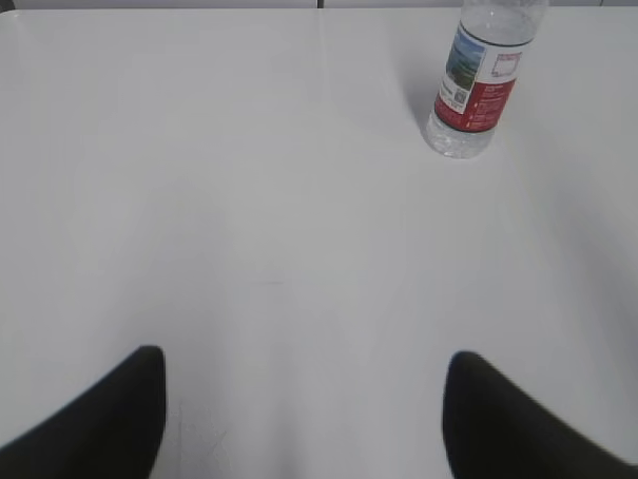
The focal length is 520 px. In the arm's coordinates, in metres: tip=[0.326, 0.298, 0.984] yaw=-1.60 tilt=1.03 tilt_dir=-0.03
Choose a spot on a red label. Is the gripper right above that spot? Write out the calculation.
Red label: pixel (486, 100)
Going straight down, the gripper lands: below the image
Error right in the image ~ 0.153 m
Error up in the image ~ 0.314 m
Image right, in the arm's axes = (cos(yaw), sin(yaw)) = (cos(-1.60), sin(-1.60)) = (-0.029, -1.000)
Image up, in the arm's axes = (-sin(yaw), cos(yaw)) = (1.000, -0.029)
Move = error right * image right + error up * image up = 0.153 * (-0.029, -1.000) + 0.314 * (1.000, -0.029) = (0.310, -0.162) m
Target = tip + move = (0.326, 0.298) + (0.310, -0.162) = (0.636, 0.136) m
Length of the move = sqrt(0.310**2 + (-0.162)**2) = 0.350 m
Lined up (within 0.02 m)? 0.350 >= 0.02, so no
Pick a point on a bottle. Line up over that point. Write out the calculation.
Bottle: pixel (496, 32)
Going straight down, the gripper lands: below the image
Error right in the image ~ 0.146 m
Error up in the image ~ 0.322 m
Image right, in the arm's axes = (cos(yaw), sin(yaw)) = (cos(-1.60), sin(-1.60)) = (-0.029, -1.000)
Image up, in the arm's axes = (-sin(yaw), cos(yaw)) = (1.000, -0.029)
Move = error right * image right + error up * image up = 0.146 * (-0.029, -1.000) + 0.322 * (1.000, -0.029) = (0.318, -0.155) m
Target = tip + move = (0.326, 0.298) + (0.318, -0.155) = (0.644, 0.143) m
Length of the move = sqrt(0.318**2 + (-0.155)**2) = 0.354 m
Lined up to begin with (within 0.02 m)? 0.354 >= 0.02, so no
